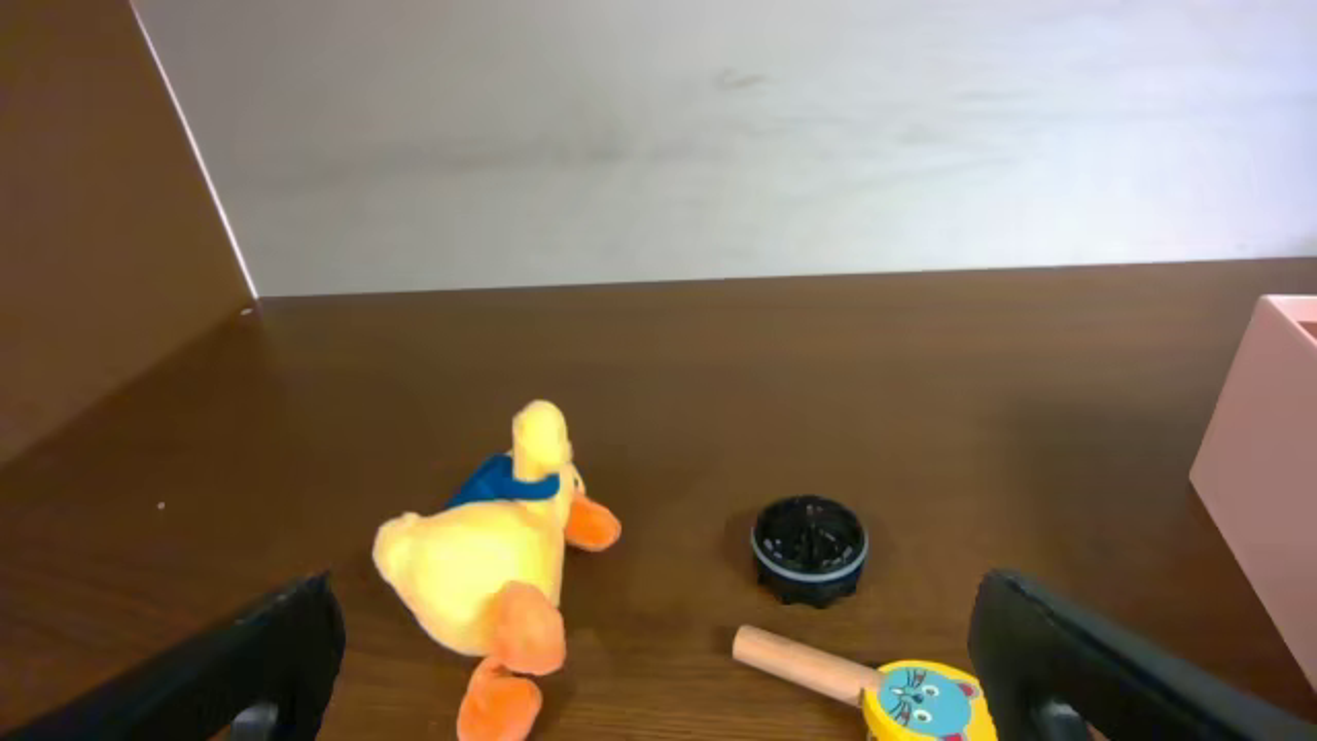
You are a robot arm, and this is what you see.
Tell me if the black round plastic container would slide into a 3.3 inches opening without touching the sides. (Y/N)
Y
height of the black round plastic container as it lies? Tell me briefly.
It stands 0.9 inches high.
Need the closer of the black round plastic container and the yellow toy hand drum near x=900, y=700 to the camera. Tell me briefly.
The yellow toy hand drum is closer to the camera.
